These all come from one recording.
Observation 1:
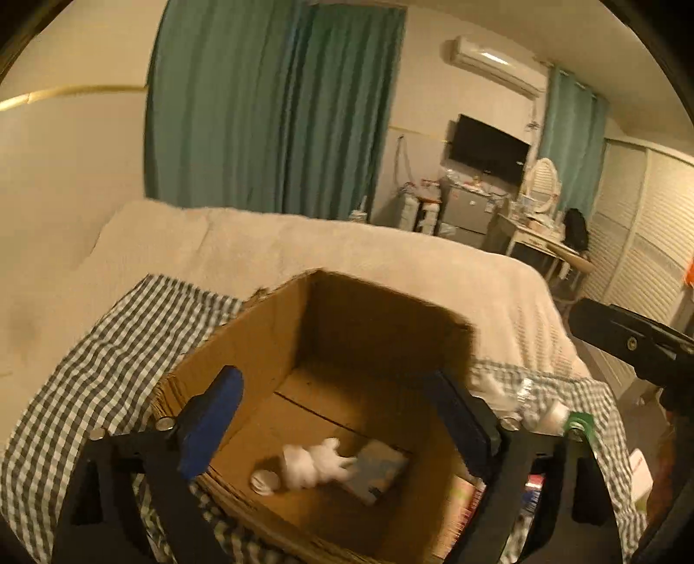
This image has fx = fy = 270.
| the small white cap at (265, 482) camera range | 22.6 cm |
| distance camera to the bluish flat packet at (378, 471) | 23.5 cm |
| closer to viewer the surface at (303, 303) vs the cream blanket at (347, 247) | The surface at (303, 303) |
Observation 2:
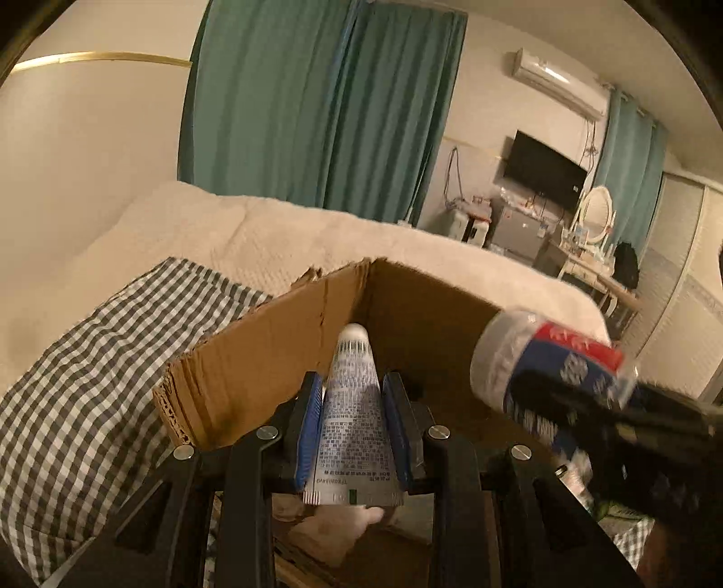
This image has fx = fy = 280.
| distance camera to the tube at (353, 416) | 9.7 cm |
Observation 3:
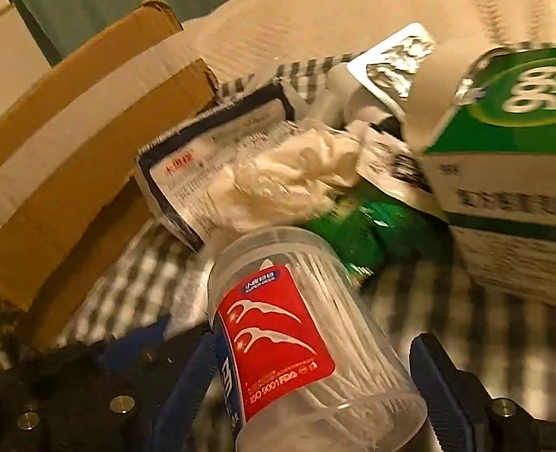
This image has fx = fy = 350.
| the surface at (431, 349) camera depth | 8.8 cm |
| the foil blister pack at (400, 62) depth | 19.1 cm |
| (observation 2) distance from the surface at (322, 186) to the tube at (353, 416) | 233.4 cm |
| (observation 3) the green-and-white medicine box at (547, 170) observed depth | 7.2 cm |
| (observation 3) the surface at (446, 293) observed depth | 13.9 cm |
